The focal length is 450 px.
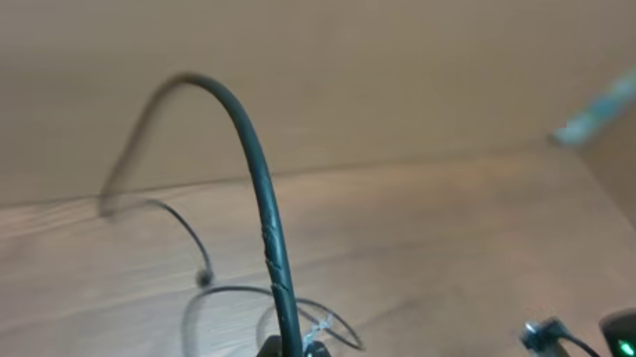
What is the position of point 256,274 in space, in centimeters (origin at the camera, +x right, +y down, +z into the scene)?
(-8.9, 13.7, 63.5)

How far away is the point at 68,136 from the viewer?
0.52m

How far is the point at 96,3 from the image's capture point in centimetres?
41.2

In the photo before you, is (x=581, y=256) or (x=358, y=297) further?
(x=581, y=256)

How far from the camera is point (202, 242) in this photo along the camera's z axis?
0.64 metres

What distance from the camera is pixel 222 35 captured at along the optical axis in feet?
1.62

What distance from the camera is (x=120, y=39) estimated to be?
45.1 centimetres

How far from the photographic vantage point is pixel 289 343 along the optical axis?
91 millimetres

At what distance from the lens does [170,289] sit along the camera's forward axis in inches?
22.92

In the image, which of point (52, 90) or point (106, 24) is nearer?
point (106, 24)

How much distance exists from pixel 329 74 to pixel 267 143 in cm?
14.4

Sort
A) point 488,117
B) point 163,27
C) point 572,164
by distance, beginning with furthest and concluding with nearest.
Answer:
point 572,164 > point 488,117 > point 163,27

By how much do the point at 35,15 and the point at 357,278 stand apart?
518 mm

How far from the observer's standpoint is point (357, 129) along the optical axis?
0.74 meters

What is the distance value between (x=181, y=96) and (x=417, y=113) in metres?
0.40

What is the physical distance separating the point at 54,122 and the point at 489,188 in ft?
2.50

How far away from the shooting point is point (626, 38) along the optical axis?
2.697 feet

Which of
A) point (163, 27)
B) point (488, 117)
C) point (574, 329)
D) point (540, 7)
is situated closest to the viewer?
point (163, 27)

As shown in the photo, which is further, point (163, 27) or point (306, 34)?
point (306, 34)

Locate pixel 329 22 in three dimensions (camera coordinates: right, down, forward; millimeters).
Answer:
(13, -182, 539)

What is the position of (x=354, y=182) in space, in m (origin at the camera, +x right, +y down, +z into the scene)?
(0.064, 0.008, 0.805)

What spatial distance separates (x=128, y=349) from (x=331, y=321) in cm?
26.8

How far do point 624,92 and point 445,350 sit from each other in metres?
0.71
